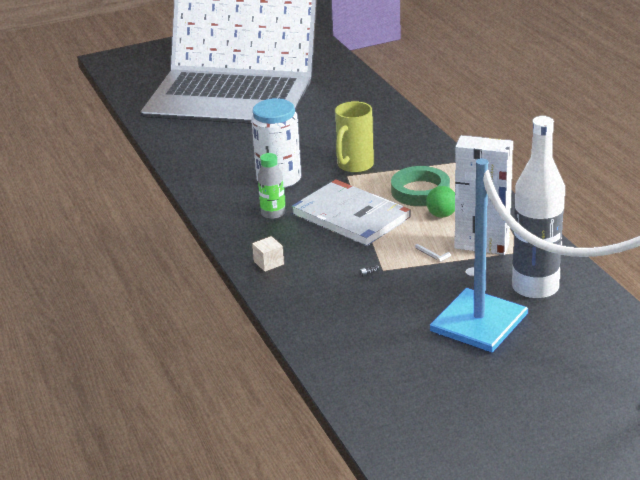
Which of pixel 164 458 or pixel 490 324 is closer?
pixel 490 324

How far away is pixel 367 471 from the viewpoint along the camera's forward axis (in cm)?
177.2

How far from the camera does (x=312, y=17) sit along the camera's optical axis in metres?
2.813

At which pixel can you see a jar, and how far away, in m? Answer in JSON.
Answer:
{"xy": [277, 137], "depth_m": 2.376}

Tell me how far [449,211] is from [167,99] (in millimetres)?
764

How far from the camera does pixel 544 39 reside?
16.088 ft

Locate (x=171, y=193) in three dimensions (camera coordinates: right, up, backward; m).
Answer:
(-0.280, 0.088, -2.445)

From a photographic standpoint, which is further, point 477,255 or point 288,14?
point 288,14

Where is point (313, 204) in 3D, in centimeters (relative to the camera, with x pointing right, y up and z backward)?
(-1.2, 6.4, -235.0)

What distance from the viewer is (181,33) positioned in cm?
287.8

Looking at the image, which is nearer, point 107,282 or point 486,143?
point 486,143

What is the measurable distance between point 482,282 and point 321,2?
9.489 ft

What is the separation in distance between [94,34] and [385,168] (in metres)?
2.938

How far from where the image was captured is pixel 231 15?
2.851m

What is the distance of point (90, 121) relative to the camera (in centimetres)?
450.4

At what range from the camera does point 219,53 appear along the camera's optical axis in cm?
286.2

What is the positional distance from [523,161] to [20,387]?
175.2 cm

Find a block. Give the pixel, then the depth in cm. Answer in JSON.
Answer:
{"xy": [268, 253], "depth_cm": 218.9}

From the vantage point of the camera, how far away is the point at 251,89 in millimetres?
2779
